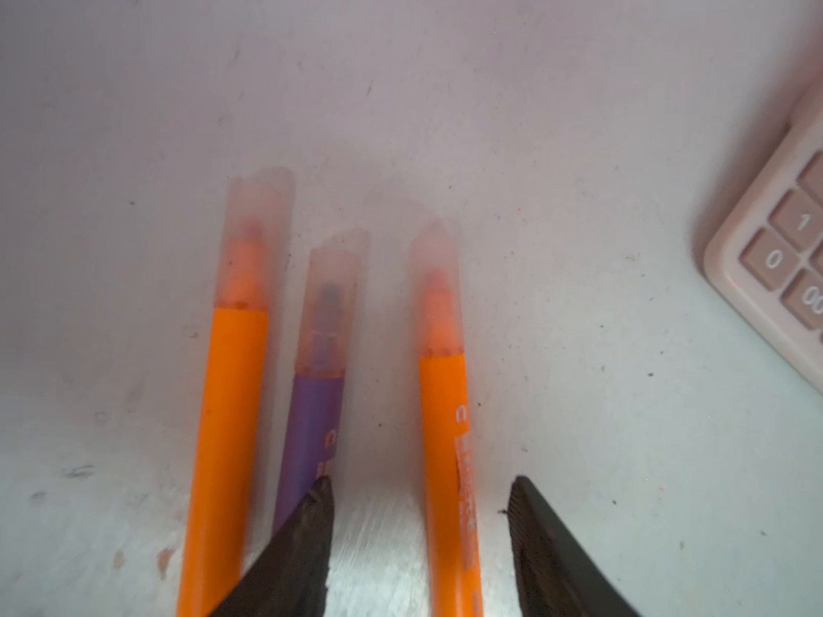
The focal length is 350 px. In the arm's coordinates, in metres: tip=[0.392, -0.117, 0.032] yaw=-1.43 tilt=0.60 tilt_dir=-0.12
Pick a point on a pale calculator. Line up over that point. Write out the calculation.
Pale calculator: pixel (807, 260)
Spot straight below the gripper: (407, 474)
Offset right in the image: about 0.143 m
Offset up in the image: about 0.068 m
Image right, in the arm's axes = (cos(yaw), sin(yaw)) = (cos(-1.43), sin(-1.43)) = (0.140, -0.990)
Image up, in the arm's axes = (-sin(yaw), cos(yaw)) = (0.990, 0.140)
Move = offset right * image right + offset up * image up = 0.143 * (0.140, -0.990) + 0.068 * (0.990, 0.140) = (0.087, -0.132) m
New position = tip + move = (0.392, -0.117) + (0.087, -0.132) = (0.479, -0.249) m
Distance to move = sqrt(0.087^2 + (-0.132)^2) = 0.158 m
Already lined up (within 0.02 m)? 0.158 >= 0.02, so no
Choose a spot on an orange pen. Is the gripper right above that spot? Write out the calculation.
Orange pen: pixel (454, 551)
Spot straight below the gripper: (407, 474)
Offset right in the image: about 0.013 m
Offset up in the image: about -0.018 m
Image right, in the arm's axes = (cos(yaw), sin(yaw)) = (cos(-1.43), sin(-1.43)) = (0.140, -0.990)
Image up, in the arm's axes = (-sin(yaw), cos(yaw)) = (0.990, 0.140)
Move = offset right * image right + offset up * image up = 0.013 * (0.140, -0.990) + (-0.018) * (0.990, 0.140) = (-0.016, -0.015) m
New position = tip + move = (0.392, -0.117) + (-0.016, -0.015) = (0.376, -0.132) m
Distance to move = sqrt((-0.016)^2 + (-0.015)^2) = 0.022 m
Lined up (within 0.02 m)? 0.022 >= 0.02, so no
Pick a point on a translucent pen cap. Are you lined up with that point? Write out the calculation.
Translucent pen cap: pixel (433, 247)
Spot straight below the gripper: (407, 474)
Offset right in the image: about 0.009 m
Offset up in the image: about 0.070 m
Image right, in the arm's axes = (cos(yaw), sin(yaw)) = (cos(-1.43), sin(-1.43)) = (0.140, -0.990)
Image up, in the arm's axes = (-sin(yaw), cos(yaw)) = (0.990, 0.140)
Move = offset right * image right + offset up * image up = 0.009 * (0.140, -0.990) + 0.070 * (0.990, 0.140) = (0.071, 0.001) m
New position = tip + move = (0.392, -0.117) + (0.071, 0.001) = (0.463, -0.116) m
Distance to move = sqrt(0.071^2 + 0.001^2) = 0.071 m
Lined up (within 0.02 m)? 0.071 >= 0.02, so no
